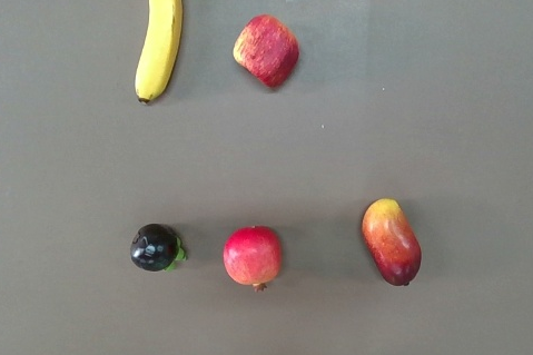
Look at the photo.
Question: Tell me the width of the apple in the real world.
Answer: 7.3 cm

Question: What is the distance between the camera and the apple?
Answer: 48.5 cm

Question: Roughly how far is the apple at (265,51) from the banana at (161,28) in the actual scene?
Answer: 12.8 cm

